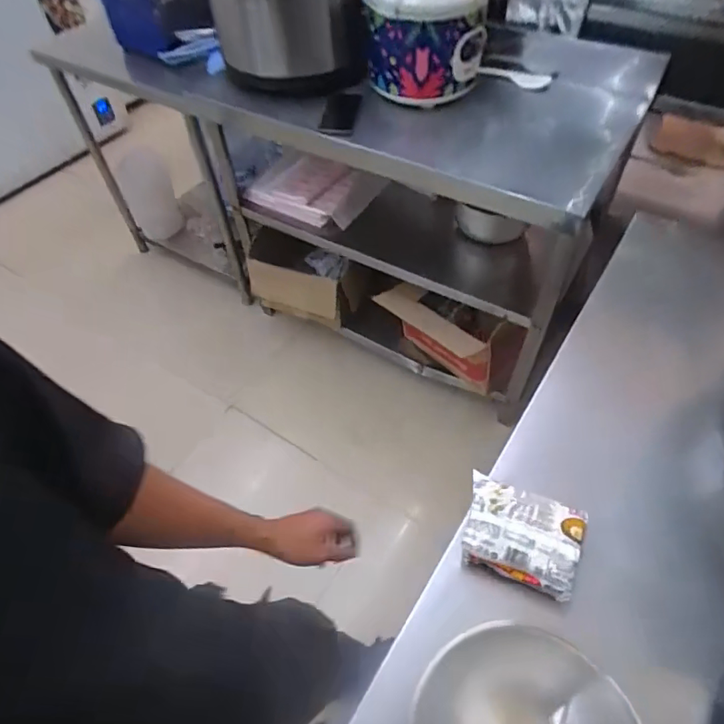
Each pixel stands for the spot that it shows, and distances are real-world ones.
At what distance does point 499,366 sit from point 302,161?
33.17 inches

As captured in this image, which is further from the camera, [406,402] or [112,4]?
[406,402]

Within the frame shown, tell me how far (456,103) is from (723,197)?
1.273 metres

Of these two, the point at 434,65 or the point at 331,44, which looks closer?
the point at 434,65

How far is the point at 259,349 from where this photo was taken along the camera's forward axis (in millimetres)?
2441

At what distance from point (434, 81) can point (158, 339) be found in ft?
6.119

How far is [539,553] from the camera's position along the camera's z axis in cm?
54.7

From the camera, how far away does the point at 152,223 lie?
6.830 feet

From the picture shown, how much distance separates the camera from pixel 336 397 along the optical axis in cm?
234.4

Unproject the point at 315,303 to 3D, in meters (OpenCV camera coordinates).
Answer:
(-0.162, -0.201, 1.779)

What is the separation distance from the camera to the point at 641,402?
101.5cm

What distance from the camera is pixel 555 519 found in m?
0.568

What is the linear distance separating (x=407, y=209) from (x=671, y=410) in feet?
3.328

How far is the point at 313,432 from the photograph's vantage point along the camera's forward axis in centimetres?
233.9

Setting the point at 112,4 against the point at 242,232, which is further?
the point at 242,232

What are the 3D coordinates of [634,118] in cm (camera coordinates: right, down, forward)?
(63.7, -57.0, 120.3)

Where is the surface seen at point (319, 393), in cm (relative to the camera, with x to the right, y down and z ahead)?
(-19.4, 14.5, 236.4)

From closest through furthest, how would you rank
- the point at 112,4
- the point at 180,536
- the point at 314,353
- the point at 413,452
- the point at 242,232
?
the point at 180,536, the point at 112,4, the point at 242,232, the point at 413,452, the point at 314,353

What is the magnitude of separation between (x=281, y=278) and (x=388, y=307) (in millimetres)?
387

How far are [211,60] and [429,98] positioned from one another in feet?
2.031

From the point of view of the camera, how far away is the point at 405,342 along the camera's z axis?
173.3 cm

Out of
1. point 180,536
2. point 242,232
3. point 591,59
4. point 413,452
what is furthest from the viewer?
point 413,452

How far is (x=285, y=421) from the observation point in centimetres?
240.4
